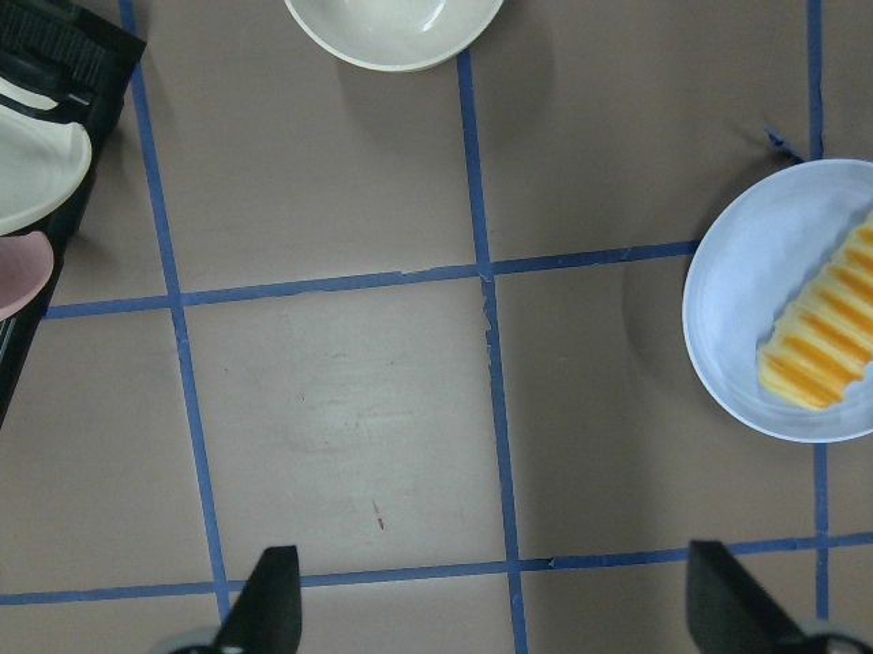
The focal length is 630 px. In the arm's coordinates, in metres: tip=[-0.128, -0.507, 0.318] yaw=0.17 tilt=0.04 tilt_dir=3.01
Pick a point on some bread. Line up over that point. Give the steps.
Bread: at (816, 353)
Where the gripper would land: (477, 361)
Gap right in the picture ≈ 0.229 m
Gap up in the picture ≈ 0.008 m
Picture right, in the arm's axes = (cos(yaw), sin(yaw)) = (cos(0.17), sin(0.17)) = (0.986, 0.169)
Picture up, in the arm's axes = (-sin(yaw), cos(yaw)) = (-0.169, 0.986)
Move = gap right × picture right + gap up × picture up = 0.229 × (0.986, 0.169) + 0.008 × (-0.169, 0.986) = (0.224, 0.047) m
New position = tip + move = (-0.128, -0.507) + (0.224, 0.047) = (0.096, -0.460) m
Length of the move = √(0.224² + 0.047²) = 0.229 m
Already lined up (within 0.02 m)? 0.229 ≥ 0.02, so no
